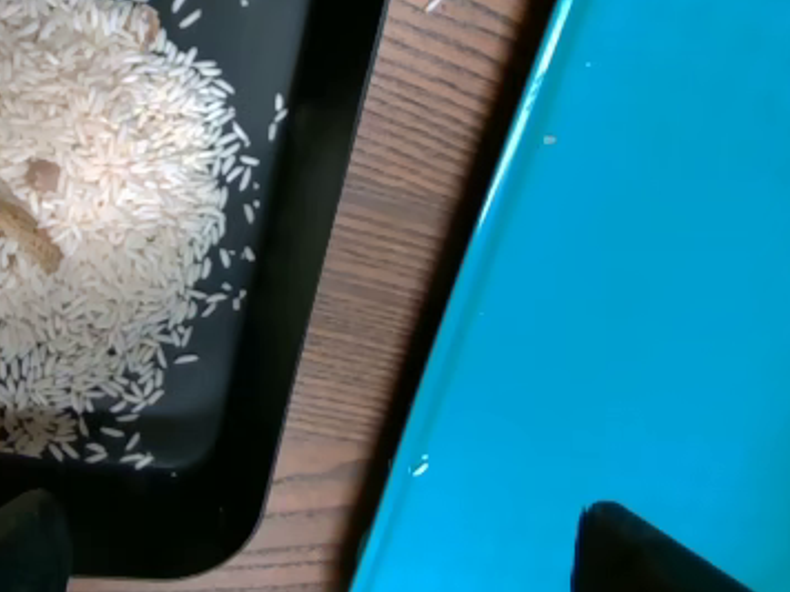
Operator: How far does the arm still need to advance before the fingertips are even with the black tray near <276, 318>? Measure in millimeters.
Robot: The black tray near <276, 318> is 112 millimeters ahead.
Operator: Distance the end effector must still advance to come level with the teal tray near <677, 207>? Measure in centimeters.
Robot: Still 16.1 centimeters.
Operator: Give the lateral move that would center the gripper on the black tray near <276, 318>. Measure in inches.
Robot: Roughly 0.5 inches to the left.
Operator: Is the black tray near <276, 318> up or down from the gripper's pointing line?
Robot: It's down in the gripper's frame.
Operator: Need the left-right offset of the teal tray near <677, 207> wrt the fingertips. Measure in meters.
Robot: Just about 0.122 meters to the right.
